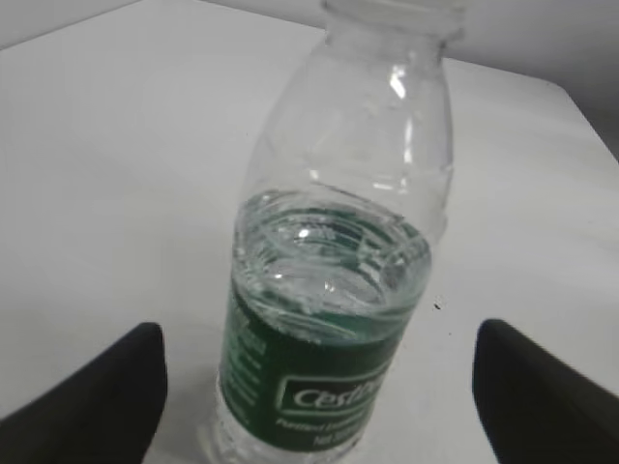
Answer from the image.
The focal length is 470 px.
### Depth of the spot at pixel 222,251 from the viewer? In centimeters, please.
27.4 centimeters.

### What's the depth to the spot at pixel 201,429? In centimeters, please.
18.5 centimeters.

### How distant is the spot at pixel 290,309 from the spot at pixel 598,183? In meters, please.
0.382 meters.

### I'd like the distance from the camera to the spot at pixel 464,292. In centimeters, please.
27.3 centimeters.

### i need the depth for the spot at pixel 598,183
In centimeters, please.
41.0 centimeters.

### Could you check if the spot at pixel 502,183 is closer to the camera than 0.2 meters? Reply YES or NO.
NO.

